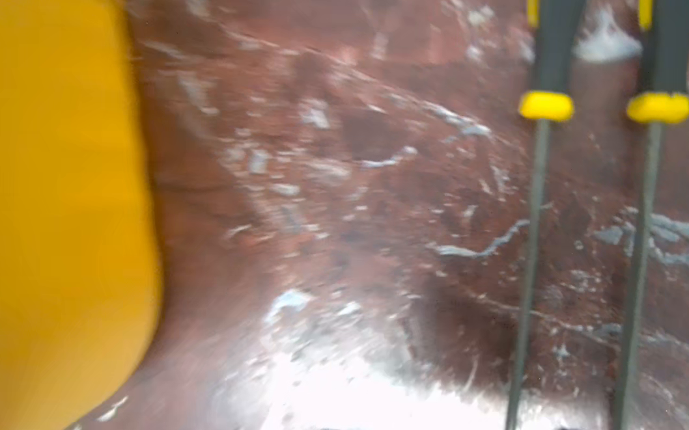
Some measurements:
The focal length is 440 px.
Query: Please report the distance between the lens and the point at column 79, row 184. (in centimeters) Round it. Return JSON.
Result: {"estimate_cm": 14}
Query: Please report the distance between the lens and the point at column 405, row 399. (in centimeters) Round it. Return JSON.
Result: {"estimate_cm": 14}
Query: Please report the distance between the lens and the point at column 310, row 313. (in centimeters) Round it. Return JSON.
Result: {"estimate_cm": 15}
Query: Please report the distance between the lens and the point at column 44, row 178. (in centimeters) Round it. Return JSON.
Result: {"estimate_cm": 13}
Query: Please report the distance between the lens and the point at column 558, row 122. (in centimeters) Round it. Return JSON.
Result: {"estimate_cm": 12}
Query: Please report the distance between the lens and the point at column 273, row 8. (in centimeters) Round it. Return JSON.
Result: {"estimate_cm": 15}
